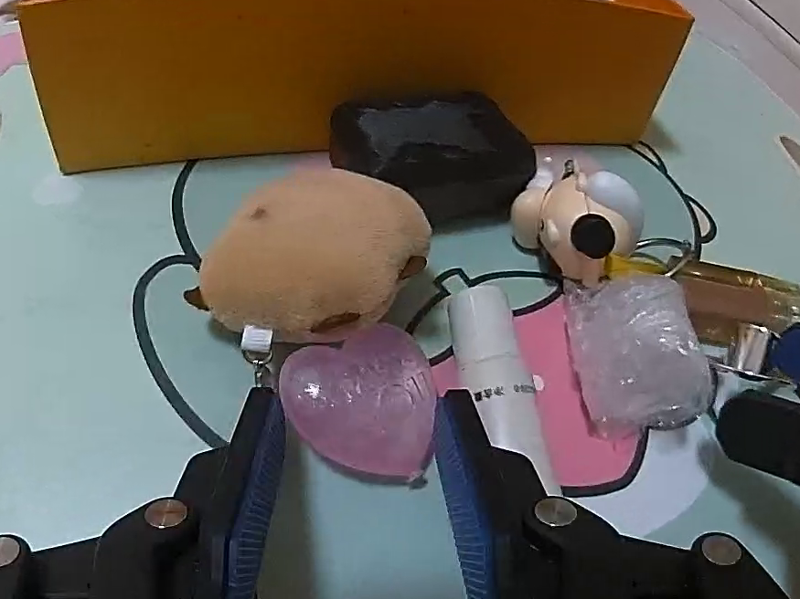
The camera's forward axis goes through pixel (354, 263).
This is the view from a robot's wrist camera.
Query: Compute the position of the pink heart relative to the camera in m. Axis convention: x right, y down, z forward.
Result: [0.001, 0.031, 0.116]
